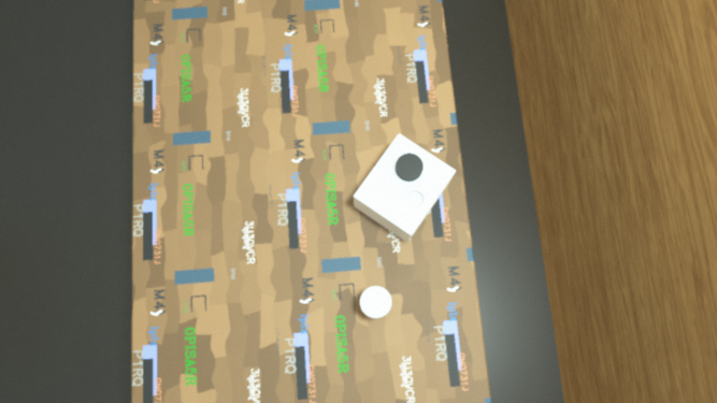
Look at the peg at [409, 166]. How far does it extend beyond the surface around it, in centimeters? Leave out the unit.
1.1

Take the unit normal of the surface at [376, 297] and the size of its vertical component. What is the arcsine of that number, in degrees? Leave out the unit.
90

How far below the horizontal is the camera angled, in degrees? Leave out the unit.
74

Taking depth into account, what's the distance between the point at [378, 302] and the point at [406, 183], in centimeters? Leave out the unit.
18.1

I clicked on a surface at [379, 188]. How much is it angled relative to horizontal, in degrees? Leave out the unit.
0

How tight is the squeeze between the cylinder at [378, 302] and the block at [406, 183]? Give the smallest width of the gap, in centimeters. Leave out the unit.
8.6

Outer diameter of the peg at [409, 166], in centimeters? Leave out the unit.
4.2

